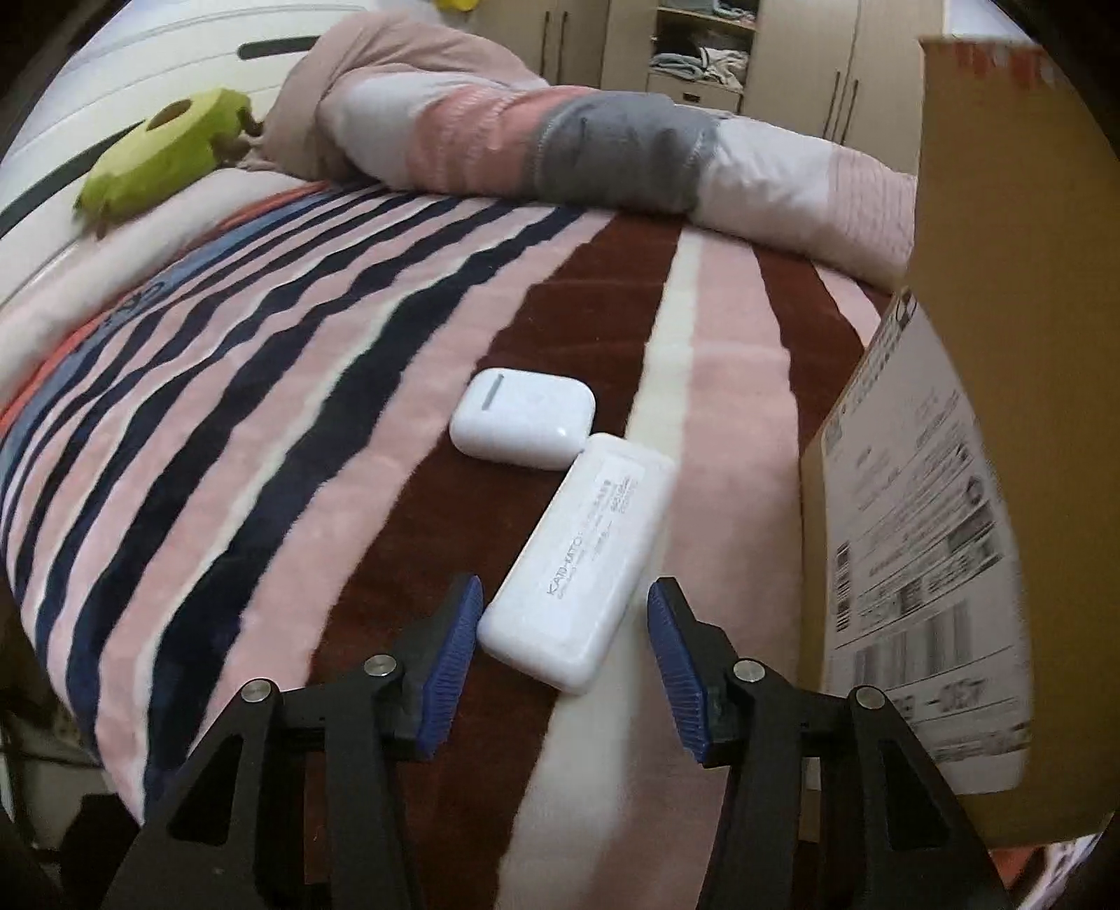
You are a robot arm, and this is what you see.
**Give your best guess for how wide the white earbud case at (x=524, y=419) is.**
Roughly 2.0 inches.

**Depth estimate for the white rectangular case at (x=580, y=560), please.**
About 4.7 inches from the camera.

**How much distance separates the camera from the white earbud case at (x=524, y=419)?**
Depth: 6.1 inches.

